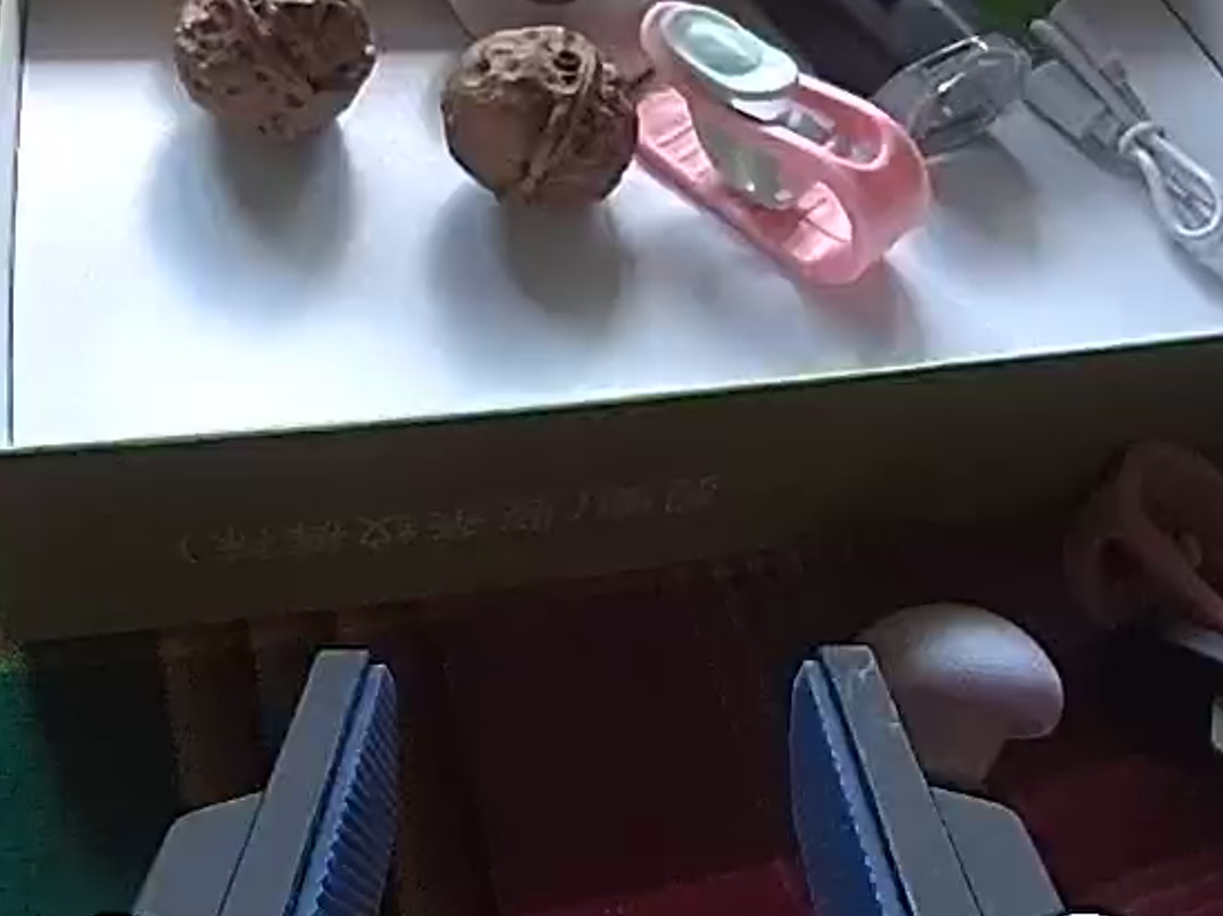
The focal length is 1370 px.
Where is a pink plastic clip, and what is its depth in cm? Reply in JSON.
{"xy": [770, 147], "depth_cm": 19.5}
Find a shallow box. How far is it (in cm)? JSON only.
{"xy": [239, 379], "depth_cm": 17.2}
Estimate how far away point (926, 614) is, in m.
0.148
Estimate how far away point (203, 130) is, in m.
0.200
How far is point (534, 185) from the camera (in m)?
0.187
